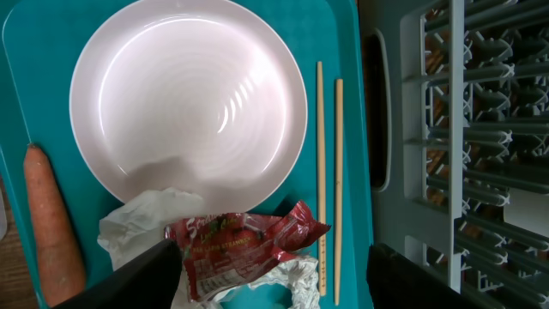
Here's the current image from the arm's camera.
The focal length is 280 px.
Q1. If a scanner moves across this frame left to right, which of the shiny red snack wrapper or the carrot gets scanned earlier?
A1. the carrot

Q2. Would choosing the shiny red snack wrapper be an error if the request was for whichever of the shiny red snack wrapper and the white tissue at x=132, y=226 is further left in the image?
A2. yes

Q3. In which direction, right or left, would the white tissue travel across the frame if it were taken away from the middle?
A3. left

